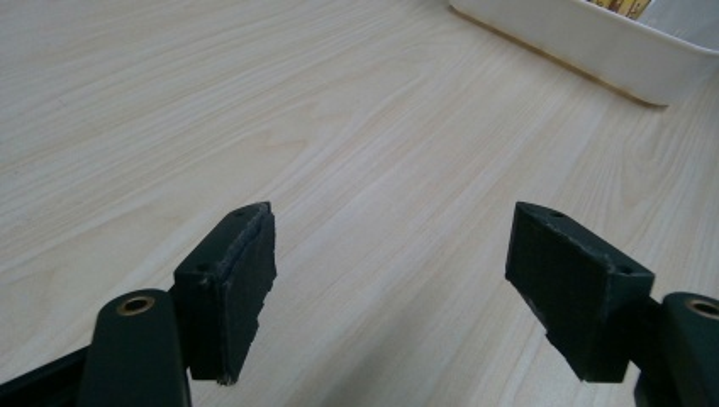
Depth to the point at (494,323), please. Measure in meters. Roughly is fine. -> 0.16 m
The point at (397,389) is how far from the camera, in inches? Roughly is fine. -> 6 in
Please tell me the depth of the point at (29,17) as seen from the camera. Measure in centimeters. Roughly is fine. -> 26 cm
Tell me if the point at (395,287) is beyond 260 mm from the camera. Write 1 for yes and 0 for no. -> 0
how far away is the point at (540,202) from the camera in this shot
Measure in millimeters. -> 209 mm
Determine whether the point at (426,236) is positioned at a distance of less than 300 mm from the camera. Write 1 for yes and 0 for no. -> 1
